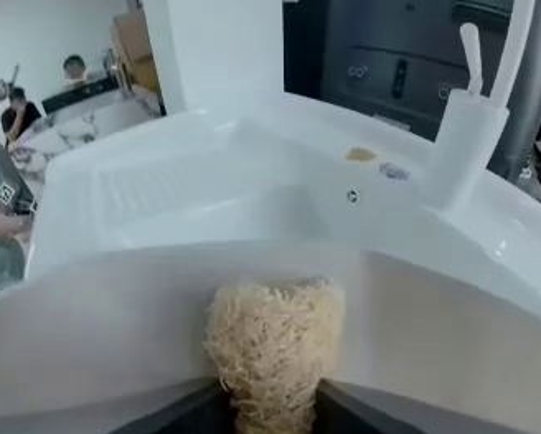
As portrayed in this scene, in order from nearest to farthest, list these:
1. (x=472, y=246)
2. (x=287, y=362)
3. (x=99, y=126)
(x=287, y=362) → (x=472, y=246) → (x=99, y=126)

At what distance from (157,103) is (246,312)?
2.626 ft

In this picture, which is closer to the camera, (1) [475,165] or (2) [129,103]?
(1) [475,165]

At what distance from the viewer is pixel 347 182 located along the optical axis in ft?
1.044

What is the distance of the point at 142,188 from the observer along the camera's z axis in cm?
33.7

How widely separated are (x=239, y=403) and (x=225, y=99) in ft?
1.794

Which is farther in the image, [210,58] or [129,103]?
[129,103]

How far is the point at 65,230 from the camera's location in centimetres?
23.1

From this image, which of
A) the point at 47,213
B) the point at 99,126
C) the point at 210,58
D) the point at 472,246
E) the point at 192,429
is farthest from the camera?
the point at 99,126

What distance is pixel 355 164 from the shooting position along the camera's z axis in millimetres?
316

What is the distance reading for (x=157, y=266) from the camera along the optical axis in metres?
0.090

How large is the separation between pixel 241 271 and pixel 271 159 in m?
0.341

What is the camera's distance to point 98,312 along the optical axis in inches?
3.25

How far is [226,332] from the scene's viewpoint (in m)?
0.087

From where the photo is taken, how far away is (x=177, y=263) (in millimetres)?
91

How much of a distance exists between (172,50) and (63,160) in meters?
0.282

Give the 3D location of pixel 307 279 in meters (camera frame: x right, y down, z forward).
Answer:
(0.016, 0.027, 0.105)

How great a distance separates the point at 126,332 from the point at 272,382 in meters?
0.062

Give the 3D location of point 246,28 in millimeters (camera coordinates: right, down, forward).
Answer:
(-49, -382, 457)

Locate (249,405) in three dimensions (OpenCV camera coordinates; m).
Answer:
(-0.008, 0.071, 0.078)

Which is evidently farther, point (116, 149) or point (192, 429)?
point (116, 149)

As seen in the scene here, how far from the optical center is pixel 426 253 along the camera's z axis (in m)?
0.228

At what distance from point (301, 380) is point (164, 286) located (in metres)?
0.064
